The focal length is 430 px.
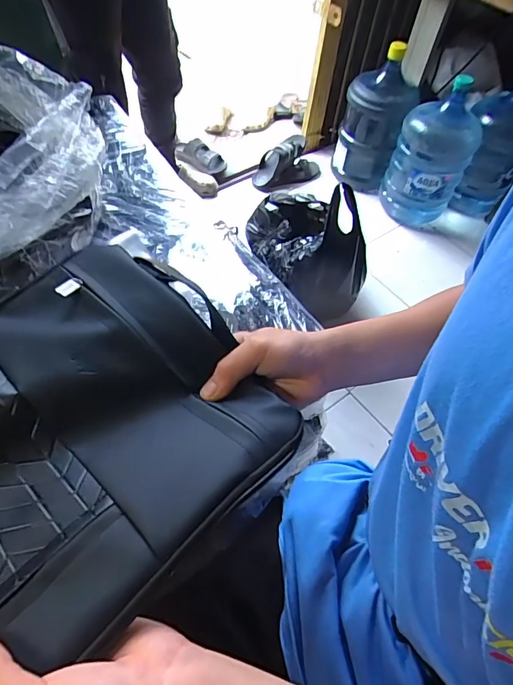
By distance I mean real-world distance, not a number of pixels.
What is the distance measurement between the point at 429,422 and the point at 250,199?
1591mm

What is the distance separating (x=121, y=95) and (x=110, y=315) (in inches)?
44.64

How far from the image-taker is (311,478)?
0.47 meters

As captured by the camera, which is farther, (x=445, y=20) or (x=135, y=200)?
(x=445, y=20)

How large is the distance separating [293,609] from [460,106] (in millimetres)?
1523

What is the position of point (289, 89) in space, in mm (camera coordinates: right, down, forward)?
(164, -1243, 2119)

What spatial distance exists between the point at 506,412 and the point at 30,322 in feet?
1.11

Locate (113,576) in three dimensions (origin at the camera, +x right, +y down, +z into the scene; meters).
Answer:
(-0.082, 0.134, 0.247)

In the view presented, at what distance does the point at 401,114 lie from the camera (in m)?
1.62

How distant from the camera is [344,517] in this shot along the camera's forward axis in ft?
1.38

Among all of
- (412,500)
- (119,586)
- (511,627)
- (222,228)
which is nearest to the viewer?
(511,627)

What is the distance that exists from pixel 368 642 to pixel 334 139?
2.06 metres

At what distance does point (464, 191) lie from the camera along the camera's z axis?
5.509 feet

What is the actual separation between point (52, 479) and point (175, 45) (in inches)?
55.45

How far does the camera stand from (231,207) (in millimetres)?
1668

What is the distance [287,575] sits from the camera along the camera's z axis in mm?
435

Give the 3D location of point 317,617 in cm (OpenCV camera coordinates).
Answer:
(5.6, 24.9, 39.2)

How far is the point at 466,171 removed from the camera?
62.45 inches

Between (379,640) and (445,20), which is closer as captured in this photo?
(379,640)

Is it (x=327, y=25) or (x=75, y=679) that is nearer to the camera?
(x=75, y=679)

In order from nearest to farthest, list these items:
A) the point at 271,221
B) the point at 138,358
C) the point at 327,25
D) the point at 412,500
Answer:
the point at 412,500
the point at 138,358
the point at 271,221
the point at 327,25

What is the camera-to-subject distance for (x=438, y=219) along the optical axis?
1.69 metres

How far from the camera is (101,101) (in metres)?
0.94
